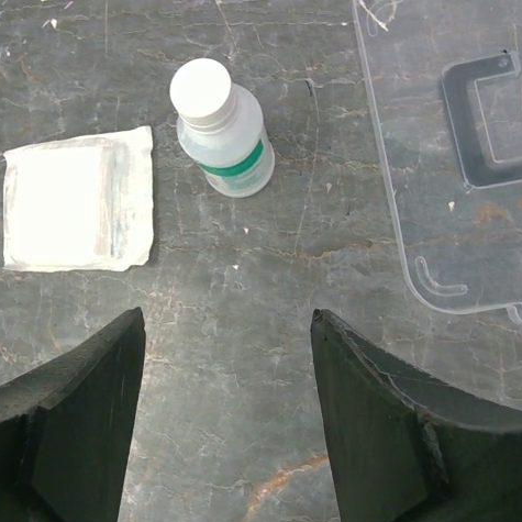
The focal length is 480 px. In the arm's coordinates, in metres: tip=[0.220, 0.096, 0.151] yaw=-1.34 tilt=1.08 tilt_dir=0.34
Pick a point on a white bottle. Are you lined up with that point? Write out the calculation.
White bottle: at (219, 126)
Spot straight below the gripper: (275, 334)
Offset right in the picture ≈ -0.016 m
Offset up in the picture ≈ 0.094 m
Picture right, in the arm's axes = (cos(yaw), sin(yaw)) = (cos(-1.34), sin(-1.34)) = (0.229, -0.973)
Picture up, in the arm's axes = (-sin(yaw), cos(yaw)) = (0.973, 0.229)
Move = offset right × picture right + offset up × picture up = -0.016 × (0.229, -0.973) + 0.094 × (0.973, 0.229) = (0.088, 0.037) m
Goal = tip + move = (0.220, 0.096) + (0.088, 0.037) = (0.308, 0.133) m
Length of the move = √(0.088² + 0.037²) = 0.095 m
Lined up (within 0.02 m)? 0.095 ≥ 0.02, so no
